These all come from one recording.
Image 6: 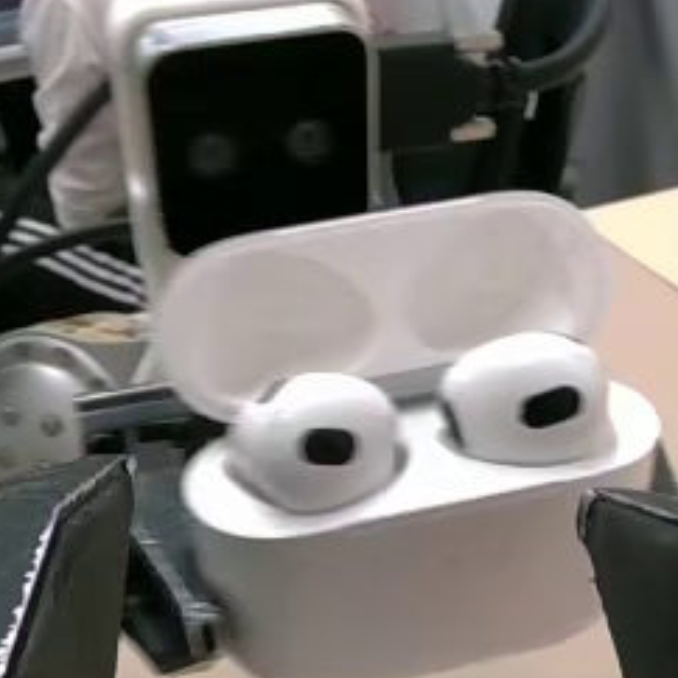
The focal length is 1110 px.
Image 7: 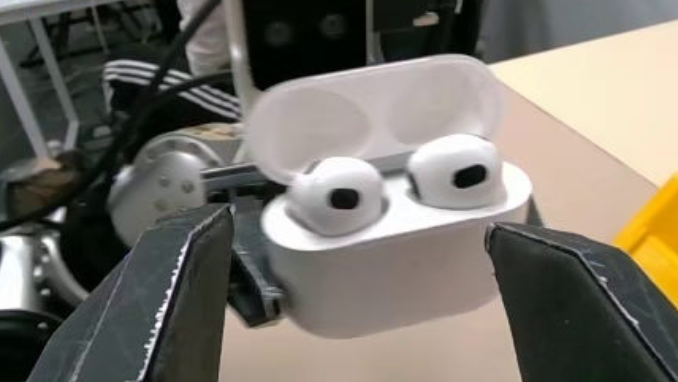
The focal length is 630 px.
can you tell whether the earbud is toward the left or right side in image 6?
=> Right.
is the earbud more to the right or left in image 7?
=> Right.
